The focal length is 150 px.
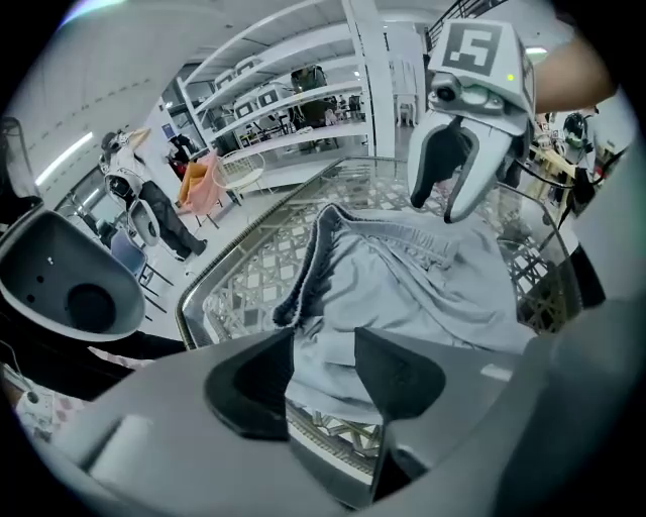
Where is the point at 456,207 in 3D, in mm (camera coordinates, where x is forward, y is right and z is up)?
(106, 121, 42)

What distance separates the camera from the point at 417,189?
14.1cm

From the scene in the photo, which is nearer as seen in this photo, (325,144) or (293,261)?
(293,261)

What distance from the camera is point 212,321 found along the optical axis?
0.614ft

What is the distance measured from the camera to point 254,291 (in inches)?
8.34

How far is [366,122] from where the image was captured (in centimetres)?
102.8

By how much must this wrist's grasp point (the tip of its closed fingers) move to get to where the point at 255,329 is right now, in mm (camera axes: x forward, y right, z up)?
(64, -92, -43)

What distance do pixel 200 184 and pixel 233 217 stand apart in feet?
2.11

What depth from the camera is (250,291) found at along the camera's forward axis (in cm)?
21.3

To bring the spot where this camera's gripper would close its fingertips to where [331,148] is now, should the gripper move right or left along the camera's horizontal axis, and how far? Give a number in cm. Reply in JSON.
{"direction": "right", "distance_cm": 14.2}

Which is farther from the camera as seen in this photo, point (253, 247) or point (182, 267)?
point (182, 267)

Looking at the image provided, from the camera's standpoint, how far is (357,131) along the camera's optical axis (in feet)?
3.69

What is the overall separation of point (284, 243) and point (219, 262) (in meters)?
0.13

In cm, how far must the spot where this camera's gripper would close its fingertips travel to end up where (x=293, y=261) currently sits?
14.0

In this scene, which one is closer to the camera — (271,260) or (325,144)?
(271,260)

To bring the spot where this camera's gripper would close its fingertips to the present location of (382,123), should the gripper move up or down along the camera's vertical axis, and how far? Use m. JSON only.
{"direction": "up", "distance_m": 1.506}

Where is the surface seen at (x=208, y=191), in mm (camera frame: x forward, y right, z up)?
(1586, -1444, 812)

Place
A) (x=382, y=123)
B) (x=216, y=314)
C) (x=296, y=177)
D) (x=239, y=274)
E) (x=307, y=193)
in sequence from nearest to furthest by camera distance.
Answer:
(x=216, y=314) < (x=239, y=274) < (x=307, y=193) < (x=382, y=123) < (x=296, y=177)

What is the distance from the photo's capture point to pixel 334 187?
1.152ft

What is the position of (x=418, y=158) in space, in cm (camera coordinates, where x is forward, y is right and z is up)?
(13.3, 10.6, 10.6)

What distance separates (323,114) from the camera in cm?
159.2

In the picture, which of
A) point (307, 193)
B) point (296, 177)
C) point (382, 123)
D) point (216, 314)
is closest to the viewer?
point (216, 314)

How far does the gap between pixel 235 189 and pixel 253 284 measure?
55.63 inches

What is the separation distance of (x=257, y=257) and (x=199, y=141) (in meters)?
6.22

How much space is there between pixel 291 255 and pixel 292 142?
1.66 meters

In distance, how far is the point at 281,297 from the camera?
0.646ft

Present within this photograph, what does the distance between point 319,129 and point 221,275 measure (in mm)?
1933
